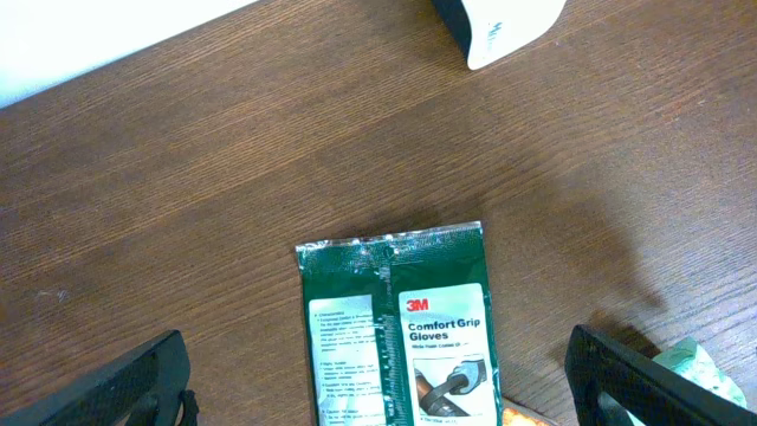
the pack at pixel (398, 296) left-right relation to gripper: right
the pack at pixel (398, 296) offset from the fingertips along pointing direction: 15.0 cm
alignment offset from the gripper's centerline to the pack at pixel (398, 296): right: 1.4 cm, then down: 10.2 cm
